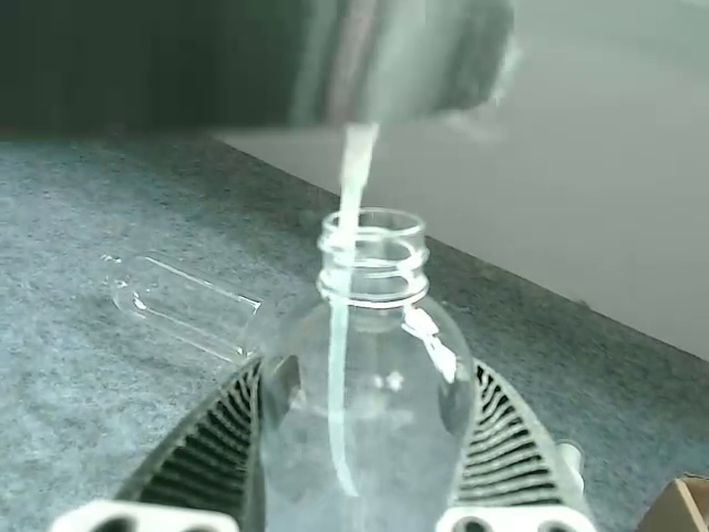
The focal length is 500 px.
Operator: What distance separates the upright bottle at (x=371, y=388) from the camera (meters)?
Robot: About 0.098 m from the camera.
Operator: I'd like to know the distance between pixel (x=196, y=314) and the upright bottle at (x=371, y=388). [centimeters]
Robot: The distance is about 25.3 cm.
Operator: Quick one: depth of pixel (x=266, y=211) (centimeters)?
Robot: Roughly 46.7 cm.
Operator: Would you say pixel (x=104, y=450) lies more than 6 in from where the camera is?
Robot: yes
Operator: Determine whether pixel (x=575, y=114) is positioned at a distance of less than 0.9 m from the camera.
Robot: yes
